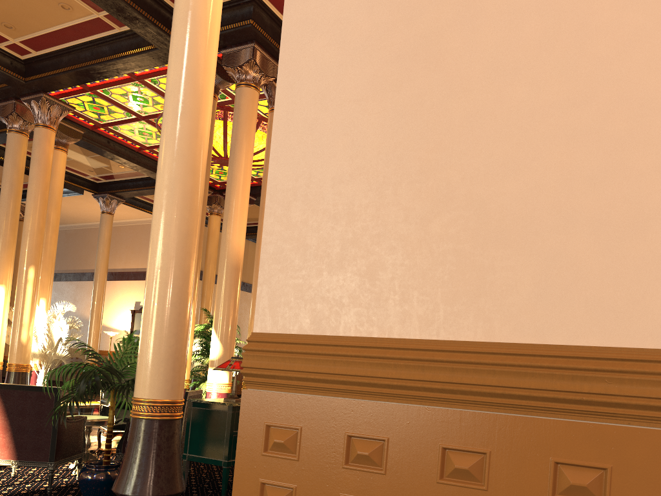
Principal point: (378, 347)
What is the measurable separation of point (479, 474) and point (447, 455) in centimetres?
11

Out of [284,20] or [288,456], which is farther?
[284,20]

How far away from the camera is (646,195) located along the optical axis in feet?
4.85

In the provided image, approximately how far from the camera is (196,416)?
518 cm

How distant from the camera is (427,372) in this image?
1684 mm

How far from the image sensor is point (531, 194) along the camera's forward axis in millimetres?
1611

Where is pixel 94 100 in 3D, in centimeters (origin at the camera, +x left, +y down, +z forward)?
(560, -489, 1108)

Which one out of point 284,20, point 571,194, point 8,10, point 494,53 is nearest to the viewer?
point 571,194

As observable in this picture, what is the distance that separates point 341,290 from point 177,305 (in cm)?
263

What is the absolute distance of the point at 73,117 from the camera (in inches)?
471

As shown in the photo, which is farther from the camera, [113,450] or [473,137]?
[113,450]

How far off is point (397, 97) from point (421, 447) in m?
1.12

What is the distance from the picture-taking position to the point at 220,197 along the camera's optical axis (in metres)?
15.8

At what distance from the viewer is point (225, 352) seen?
821cm

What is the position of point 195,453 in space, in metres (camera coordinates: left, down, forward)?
(1.64, 0.97, 5.16)

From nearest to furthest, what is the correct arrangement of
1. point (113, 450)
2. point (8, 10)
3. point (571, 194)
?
point (571, 194) → point (113, 450) → point (8, 10)

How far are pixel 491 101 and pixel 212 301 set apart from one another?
15053 millimetres

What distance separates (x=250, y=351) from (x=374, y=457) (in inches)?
23.6

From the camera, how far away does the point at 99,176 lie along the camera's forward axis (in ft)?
52.2

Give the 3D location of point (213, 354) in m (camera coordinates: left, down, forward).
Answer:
(2.36, 0.10, 8.21)

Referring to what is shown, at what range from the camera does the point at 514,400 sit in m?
1.58

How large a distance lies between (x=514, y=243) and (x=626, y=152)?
1.21ft

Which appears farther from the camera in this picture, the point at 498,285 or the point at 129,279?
the point at 129,279
